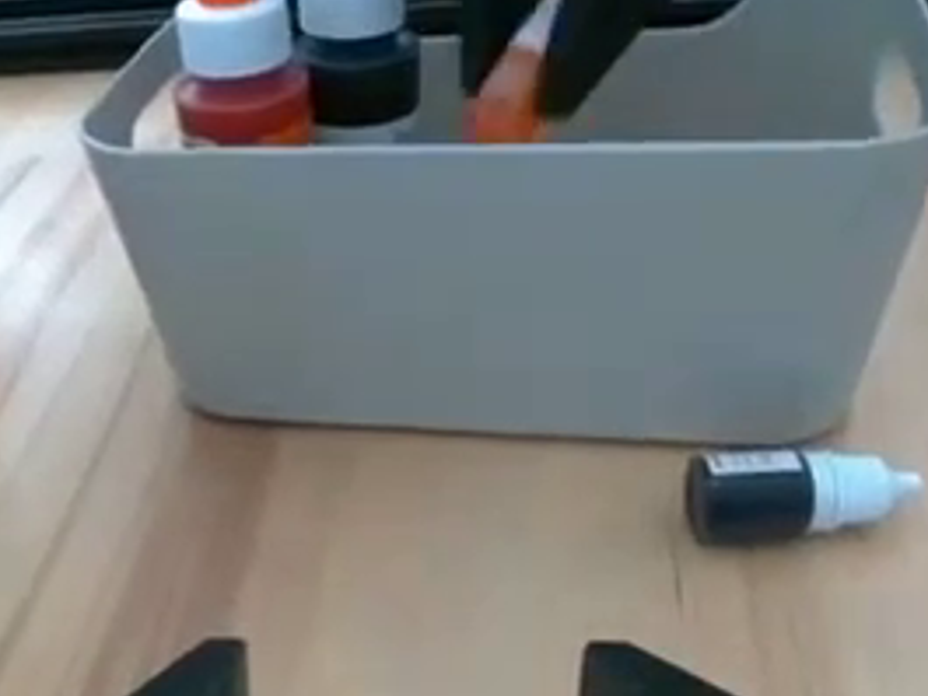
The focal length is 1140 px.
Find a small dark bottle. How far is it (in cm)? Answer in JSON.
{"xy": [793, 494], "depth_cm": 24.0}
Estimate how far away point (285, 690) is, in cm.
23.4
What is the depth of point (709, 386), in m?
0.262
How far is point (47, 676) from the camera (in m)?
0.245
